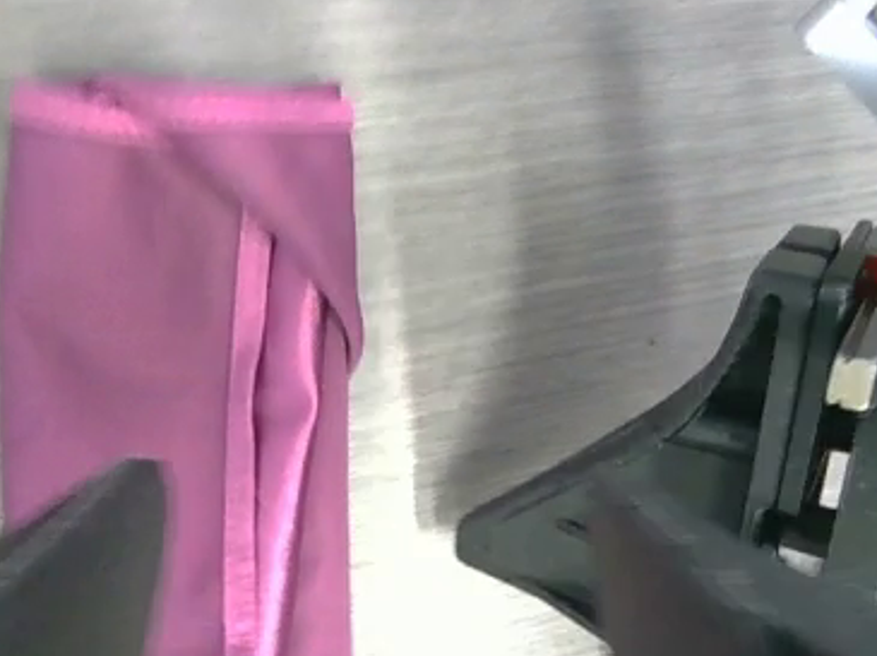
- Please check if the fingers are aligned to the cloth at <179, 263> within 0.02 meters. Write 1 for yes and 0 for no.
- 0
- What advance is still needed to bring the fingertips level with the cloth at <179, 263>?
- 7.9 centimeters
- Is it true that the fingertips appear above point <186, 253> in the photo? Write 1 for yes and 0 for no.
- 0
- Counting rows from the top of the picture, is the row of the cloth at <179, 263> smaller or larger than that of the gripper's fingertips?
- smaller
